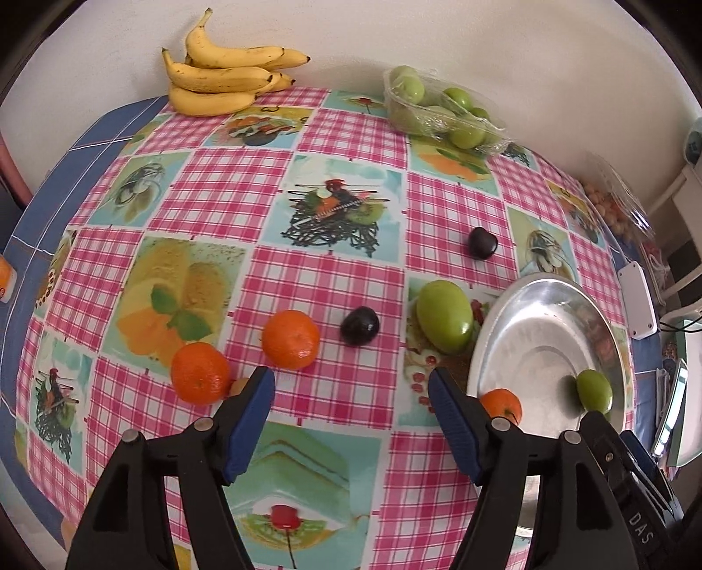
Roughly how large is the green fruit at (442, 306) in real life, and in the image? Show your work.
Real span ≈ 5.3 cm
Edge pixels: (435, 280), (456, 354)
Span in pixels = √((456 − 435)² + (354 − 280)²) = 77 px
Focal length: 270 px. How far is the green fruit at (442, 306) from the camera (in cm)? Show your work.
Depth = focal length × real span ÷ span in pixels = 270 × 5.3 ÷ 77 = 18.6 cm
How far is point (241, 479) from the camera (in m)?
0.14
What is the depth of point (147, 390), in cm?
15.1
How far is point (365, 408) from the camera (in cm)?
17.0
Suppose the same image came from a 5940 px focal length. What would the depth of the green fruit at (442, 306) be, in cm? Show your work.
Depth = focal length × real span ÷ span in pixels = 5940 × 5.3 ÷ 77 = 408.9 cm
